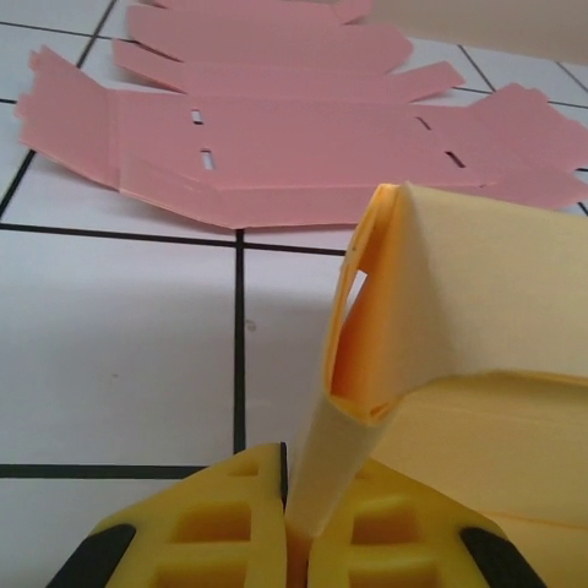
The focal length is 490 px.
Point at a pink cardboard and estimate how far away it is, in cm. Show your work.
Position in the image: (189, 79)
Endpoints: (116, 64), (451, 87)
Size in the image = √((451 - 116)² + (87 - 64)²) = 336 px
Real size ≈ 22.2 cm
Depth = focal length × real size / size in the image = 490 × 22.2 / 336 = 32.4 cm
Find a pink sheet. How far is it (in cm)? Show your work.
Position in the image: (181, 36)
Endpoints: (129, 30), (410, 53)
Size in the image = √((410 - 129)² + (53 - 30)²) = 282 px
Real size ≈ 20.8 cm
Depth = focal length × real size / size in the image = 490 × 20.8 / 282 = 36.1 cm
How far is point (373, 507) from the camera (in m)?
0.070
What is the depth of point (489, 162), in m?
0.289
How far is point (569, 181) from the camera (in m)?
0.253
